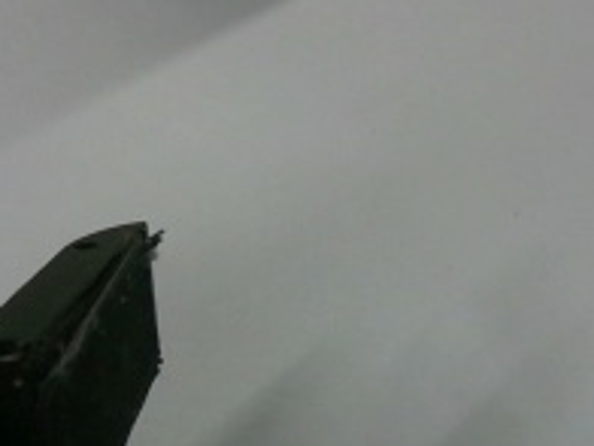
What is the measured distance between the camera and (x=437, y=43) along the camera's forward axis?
0.192 metres

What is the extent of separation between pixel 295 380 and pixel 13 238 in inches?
2.94

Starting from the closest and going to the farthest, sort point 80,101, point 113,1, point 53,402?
point 53,402 → point 80,101 → point 113,1

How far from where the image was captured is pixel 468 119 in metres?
0.172

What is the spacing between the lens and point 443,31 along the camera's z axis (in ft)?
0.642

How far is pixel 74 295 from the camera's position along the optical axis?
76 mm

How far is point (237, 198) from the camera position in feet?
0.523

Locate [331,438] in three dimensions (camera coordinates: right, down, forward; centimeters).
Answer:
(0.7, 4.0, 12.3)

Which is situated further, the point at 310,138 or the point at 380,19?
the point at 380,19

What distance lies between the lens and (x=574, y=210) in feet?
0.497

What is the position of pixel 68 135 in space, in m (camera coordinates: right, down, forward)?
(-0.059, -0.023, 0.175)

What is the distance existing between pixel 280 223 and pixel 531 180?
63 millimetres

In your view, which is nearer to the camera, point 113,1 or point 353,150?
point 353,150

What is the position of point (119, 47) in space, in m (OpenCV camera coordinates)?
(-0.052, -0.052, 0.198)

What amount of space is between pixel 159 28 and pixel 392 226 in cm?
10.1

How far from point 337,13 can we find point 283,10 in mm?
17

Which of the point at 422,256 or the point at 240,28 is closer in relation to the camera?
the point at 422,256

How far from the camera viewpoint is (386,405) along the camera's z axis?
12.6cm

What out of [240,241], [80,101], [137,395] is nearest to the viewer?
[137,395]

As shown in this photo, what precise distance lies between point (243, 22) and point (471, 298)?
0.114 meters

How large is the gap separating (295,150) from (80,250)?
0.291 feet

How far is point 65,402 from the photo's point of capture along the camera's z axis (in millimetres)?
69

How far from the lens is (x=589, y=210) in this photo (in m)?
0.151
